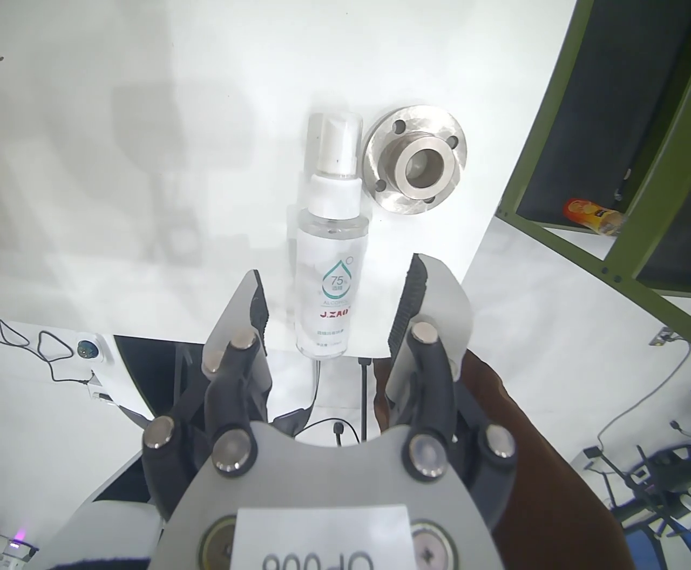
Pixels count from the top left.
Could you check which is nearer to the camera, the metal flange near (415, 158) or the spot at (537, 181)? the metal flange near (415, 158)
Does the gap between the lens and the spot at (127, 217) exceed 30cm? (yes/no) no
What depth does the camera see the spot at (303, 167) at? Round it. about 15cm
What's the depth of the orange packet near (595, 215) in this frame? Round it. about 58cm
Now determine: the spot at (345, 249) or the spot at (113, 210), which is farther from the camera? the spot at (113, 210)
